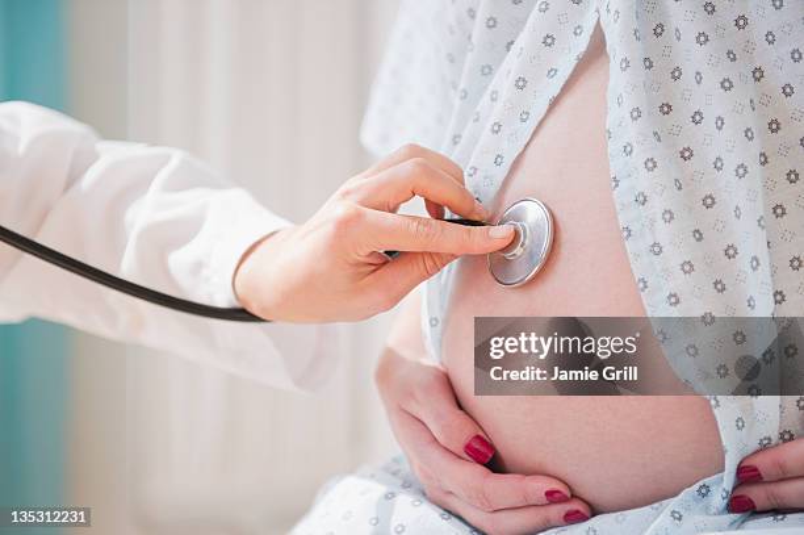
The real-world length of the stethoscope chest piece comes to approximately 0.044 metres.
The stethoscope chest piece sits 0.569 metres from the camera.
